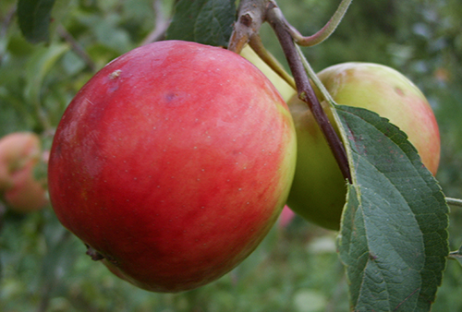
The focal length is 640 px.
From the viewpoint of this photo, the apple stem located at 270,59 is 21 cm away.
